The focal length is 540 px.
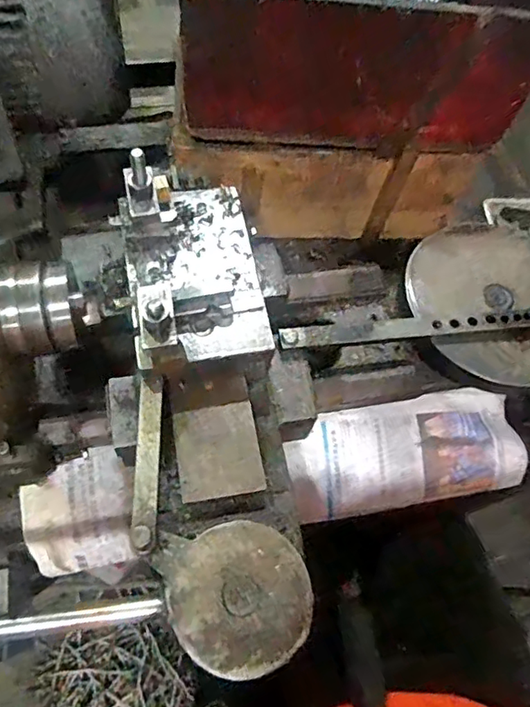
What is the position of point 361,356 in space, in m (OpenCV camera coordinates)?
(0.100, 0.003, 0.566)

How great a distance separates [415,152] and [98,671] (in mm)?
1102

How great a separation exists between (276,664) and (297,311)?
0.340 m

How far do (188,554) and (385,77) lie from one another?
46.4cm

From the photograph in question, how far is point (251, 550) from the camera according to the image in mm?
400

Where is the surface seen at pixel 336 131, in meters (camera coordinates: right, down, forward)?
(0.076, -0.238, 0.580)

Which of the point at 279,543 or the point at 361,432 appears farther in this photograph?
the point at 361,432

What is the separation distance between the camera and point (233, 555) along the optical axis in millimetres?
400

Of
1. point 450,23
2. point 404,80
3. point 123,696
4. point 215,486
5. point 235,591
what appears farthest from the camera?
point 123,696

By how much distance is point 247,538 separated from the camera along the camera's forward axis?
40.3 centimetres

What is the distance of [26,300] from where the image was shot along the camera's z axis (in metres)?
0.381

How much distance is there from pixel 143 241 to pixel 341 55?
0.836 ft

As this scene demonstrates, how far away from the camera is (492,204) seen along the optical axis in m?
0.759

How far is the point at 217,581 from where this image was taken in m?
0.390

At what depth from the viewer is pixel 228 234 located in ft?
1.620

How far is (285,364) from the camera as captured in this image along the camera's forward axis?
503 millimetres

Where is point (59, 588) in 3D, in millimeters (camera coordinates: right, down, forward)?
(-445, 505, 1159)

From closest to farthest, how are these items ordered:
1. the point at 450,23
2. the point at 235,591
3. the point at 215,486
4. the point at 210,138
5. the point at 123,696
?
the point at 235,591 → the point at 215,486 → the point at 450,23 → the point at 210,138 → the point at 123,696

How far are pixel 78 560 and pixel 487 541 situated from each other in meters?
1.132

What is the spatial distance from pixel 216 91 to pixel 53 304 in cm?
28.6

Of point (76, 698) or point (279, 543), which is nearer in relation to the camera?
point (279, 543)

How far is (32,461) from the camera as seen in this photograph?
1.535 ft
